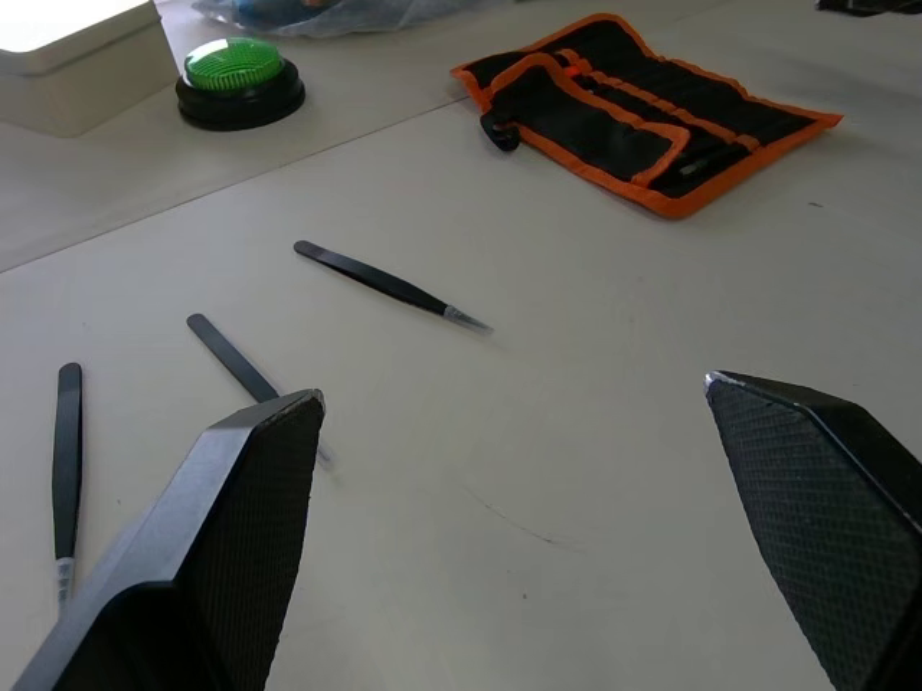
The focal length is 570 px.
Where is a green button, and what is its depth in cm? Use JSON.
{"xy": [228, 64], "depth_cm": 36.8}
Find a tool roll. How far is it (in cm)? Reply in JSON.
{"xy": [667, 133], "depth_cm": 33.0}
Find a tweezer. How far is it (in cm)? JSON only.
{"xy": [360, 272], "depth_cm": 27.3}
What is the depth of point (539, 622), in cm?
16.9
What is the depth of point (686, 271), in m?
0.274
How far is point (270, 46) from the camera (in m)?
0.380
